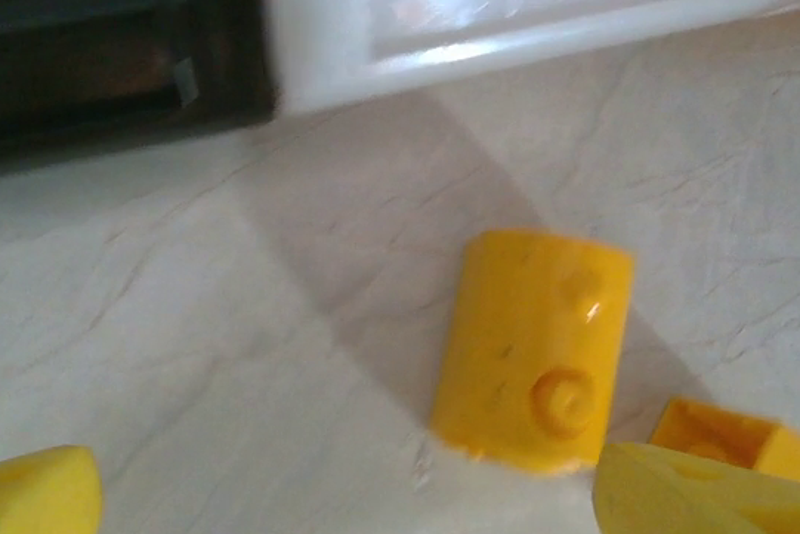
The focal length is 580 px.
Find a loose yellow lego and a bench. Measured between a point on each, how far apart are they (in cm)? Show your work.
Loose yellow lego: pixel (536, 351), depth ≈ 11.3 cm
Bench: pixel (175, 345), depth ≈ 13.0 cm
Gap across the image ≈ 7.5 cm
Depth gap = 13.0 − 11.3 = 1.7 cm
Straight-line distance = √(gap across the image² + depth gap²) = √(7.5² + 1.7²) = 7.7 cm
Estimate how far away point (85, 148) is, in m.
0.102
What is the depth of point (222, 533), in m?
0.129
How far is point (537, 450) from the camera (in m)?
0.110
